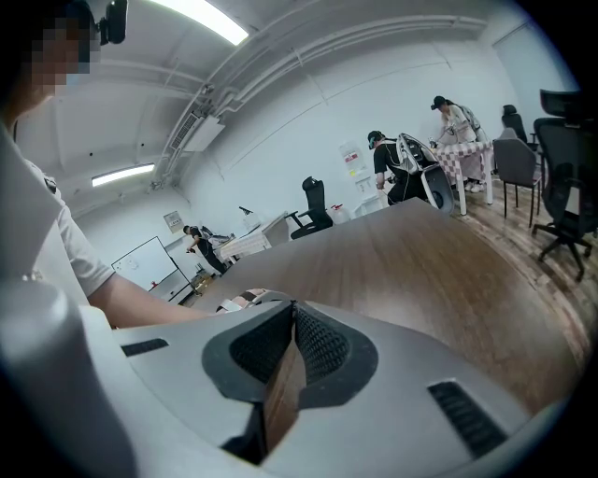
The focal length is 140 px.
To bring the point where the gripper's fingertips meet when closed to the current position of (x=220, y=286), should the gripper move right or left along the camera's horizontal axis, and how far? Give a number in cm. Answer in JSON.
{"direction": "left", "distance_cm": 42.1}

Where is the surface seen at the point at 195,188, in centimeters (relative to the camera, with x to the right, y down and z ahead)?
(-263.4, -122.8, 320.1)

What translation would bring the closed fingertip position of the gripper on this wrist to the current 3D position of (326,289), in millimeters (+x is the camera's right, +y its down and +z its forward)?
(89, 93, 246)

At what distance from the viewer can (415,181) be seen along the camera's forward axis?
1.000m

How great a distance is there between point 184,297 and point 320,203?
12.554ft

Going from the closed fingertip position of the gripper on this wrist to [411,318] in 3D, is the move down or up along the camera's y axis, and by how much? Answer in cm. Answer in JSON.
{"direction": "down", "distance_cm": 9.1}

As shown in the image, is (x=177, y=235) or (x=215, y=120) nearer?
(x=215, y=120)

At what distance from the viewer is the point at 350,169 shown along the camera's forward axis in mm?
1868

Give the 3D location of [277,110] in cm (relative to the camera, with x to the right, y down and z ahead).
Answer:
(-28.9, -207.7, 191.4)

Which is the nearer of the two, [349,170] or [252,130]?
[349,170]

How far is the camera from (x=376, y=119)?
1.535 metres

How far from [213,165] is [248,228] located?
1.925m

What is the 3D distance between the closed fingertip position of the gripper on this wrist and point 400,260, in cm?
33.2

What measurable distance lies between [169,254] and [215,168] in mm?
2429

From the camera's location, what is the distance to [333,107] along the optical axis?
1.662 m

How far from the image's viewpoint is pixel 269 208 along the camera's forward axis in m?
2.729

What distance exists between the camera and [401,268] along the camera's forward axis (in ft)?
0.919

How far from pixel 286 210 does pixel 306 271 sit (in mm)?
2231

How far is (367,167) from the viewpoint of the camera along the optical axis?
1.866m

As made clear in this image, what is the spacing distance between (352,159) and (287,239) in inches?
71.46

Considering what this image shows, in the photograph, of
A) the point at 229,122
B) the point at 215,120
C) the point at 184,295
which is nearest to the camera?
the point at 215,120

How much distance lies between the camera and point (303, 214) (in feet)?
5.335

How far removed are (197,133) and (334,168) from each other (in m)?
2.440

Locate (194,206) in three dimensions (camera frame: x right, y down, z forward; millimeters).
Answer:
(-2854, -786, 3496)

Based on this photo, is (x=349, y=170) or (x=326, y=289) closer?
(x=326, y=289)

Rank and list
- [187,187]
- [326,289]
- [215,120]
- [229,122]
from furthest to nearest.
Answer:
[187,187]
[229,122]
[215,120]
[326,289]

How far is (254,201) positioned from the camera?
2.769 m
